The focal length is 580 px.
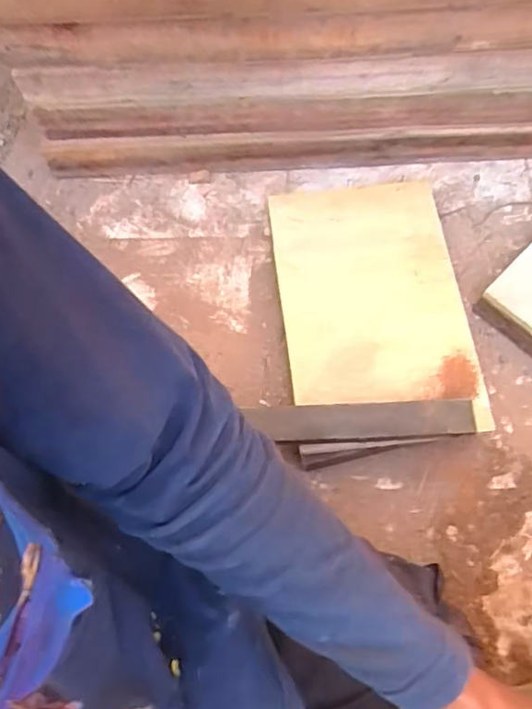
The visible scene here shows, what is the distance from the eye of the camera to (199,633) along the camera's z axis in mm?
397

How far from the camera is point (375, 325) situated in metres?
0.812

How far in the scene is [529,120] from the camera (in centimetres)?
89.3

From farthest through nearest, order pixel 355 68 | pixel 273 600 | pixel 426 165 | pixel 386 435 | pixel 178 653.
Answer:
pixel 426 165, pixel 355 68, pixel 386 435, pixel 178 653, pixel 273 600

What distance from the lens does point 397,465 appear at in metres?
0.792

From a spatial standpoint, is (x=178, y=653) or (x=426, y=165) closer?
(x=178, y=653)

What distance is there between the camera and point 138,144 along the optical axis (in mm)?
954

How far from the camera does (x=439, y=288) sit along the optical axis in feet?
2.747

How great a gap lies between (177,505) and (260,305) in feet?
1.955

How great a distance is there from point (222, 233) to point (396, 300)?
31.2 centimetres

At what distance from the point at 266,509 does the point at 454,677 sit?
0.133m

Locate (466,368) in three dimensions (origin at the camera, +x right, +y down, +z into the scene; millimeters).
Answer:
(268, 18, 778)

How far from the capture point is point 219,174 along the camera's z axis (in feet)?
3.231

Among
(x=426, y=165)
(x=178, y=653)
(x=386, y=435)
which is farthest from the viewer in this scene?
(x=426, y=165)

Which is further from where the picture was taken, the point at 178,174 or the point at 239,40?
the point at 178,174

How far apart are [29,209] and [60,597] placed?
188 mm

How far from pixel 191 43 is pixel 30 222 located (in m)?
0.652

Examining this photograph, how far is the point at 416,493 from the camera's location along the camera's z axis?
0.778m

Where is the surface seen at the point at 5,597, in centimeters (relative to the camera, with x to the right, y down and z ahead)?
(-10.3, 9.7, 23.3)

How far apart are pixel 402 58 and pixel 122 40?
377 mm

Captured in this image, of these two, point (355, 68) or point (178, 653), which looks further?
point (355, 68)

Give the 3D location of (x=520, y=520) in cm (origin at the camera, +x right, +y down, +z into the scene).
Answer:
(33.3, 21.7, 76.2)

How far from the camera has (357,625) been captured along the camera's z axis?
0.318m
